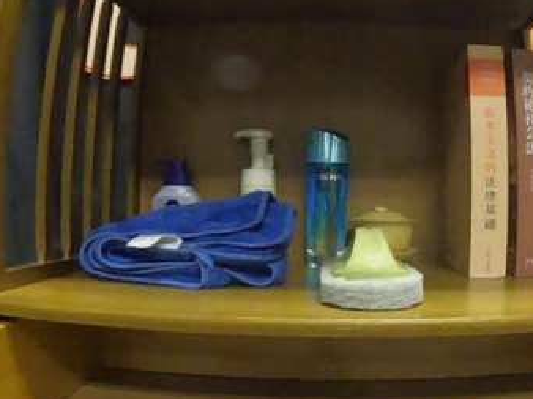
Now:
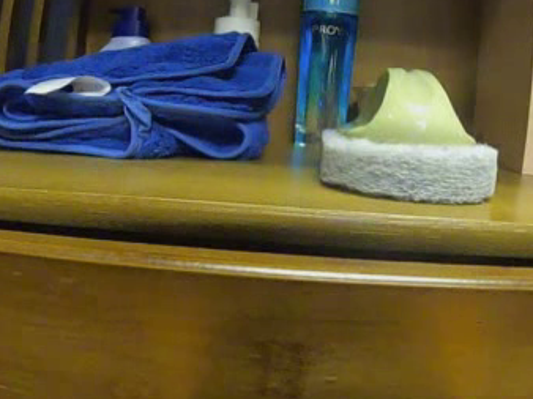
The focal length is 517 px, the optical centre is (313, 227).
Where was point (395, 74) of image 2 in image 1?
[358, 234]
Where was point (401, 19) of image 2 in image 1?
[382, 153]
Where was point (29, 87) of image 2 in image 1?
[127, 241]
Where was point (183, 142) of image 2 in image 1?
[234, 277]
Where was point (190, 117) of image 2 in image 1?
[237, 262]
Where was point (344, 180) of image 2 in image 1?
[332, 301]
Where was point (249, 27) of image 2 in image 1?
[268, 177]
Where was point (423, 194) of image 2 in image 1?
[375, 306]
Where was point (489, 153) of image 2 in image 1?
[414, 278]
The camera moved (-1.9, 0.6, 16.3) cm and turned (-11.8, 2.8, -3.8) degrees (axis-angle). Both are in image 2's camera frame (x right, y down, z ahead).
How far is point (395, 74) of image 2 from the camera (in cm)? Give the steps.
Match in image 1: (358, 234)
Lens distortion: too large to triangulate
Depth ~ 21.6 cm
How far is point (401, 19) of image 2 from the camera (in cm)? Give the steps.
Match in image 1: (382, 153)
Lens distortion: too large to triangulate
Depth ~ 48.0 cm
